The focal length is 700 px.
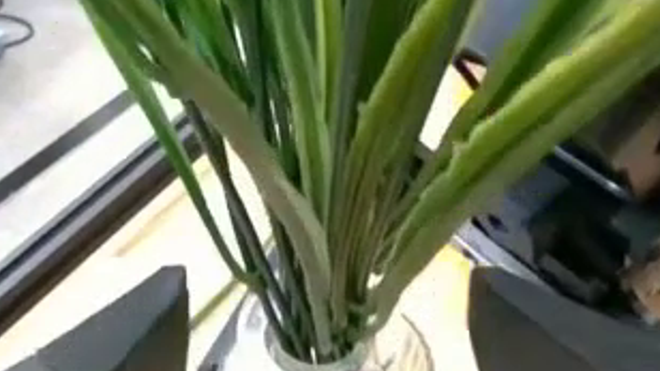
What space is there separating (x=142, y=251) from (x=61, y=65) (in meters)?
1.85

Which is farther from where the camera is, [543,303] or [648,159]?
[648,159]

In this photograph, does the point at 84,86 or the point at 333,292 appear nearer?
the point at 333,292

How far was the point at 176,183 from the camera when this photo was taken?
0.37 m

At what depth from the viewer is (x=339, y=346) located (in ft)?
0.44

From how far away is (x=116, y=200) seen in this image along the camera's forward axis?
1.138 feet

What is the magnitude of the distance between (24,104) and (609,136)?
1967 millimetres

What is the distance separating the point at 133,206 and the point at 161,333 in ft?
0.93

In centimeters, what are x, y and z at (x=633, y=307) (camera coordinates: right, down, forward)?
(7.2, 2.9, 17.3)

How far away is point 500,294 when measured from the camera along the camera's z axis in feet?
0.32

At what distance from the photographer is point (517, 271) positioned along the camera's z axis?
7.22 inches

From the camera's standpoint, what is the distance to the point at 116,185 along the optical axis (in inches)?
13.89

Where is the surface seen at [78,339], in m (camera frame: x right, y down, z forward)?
(-0.029, 0.017, 0.077)

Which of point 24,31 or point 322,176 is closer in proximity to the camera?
point 322,176

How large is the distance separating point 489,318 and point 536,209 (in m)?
0.07

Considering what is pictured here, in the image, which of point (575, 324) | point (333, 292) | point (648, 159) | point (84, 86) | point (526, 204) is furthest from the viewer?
point (84, 86)

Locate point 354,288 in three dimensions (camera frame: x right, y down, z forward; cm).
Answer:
(0.4, 1.8, 12.1)

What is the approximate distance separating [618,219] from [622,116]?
35 mm

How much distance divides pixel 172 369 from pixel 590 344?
5.2cm

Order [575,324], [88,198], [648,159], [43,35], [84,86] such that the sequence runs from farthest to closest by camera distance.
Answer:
[43,35], [84,86], [88,198], [648,159], [575,324]

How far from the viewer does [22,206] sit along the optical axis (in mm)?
1580

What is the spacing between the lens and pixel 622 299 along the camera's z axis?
0.563ft

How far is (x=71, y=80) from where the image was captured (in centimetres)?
194.6
